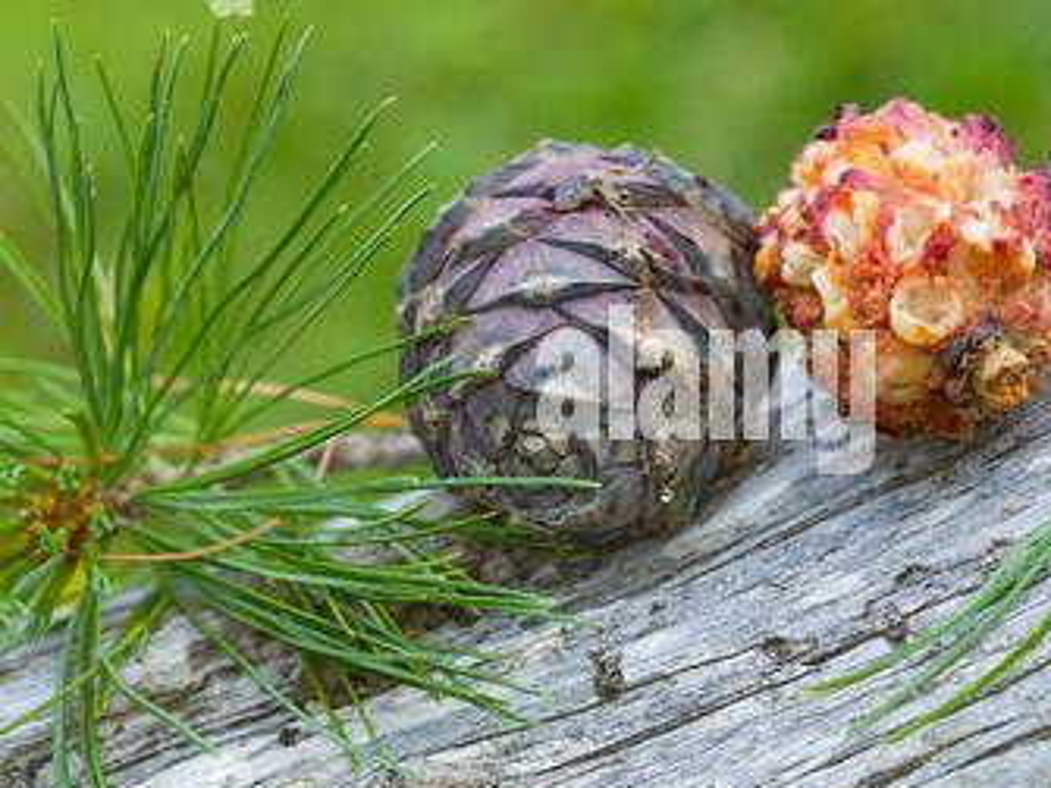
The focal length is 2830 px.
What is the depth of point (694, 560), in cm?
40.4
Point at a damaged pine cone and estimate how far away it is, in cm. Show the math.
Pixel: (575, 302)
Endpoints: (541, 528), (610, 152)
Apparent size = √((610 − 541)² + (528 − 152)²) = 382 px
True size ≈ 5.4 cm
Depth = focal length × true size ÷ apparent size = 2830 × 5.4 ÷ 382 = 40.0 cm
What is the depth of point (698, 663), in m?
0.384
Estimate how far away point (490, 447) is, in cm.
39.4
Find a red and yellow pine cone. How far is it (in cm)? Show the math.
Pixel: (923, 262)
Endpoints: (820, 130), (1027, 397)
Apparent size = √((1027 − 820)² + (397 − 130)²) = 338 px
True size ≈ 4.6 cm
Depth = focal length × true size ÷ apparent size = 2830 × 4.6 ÷ 338 = 38.5 cm
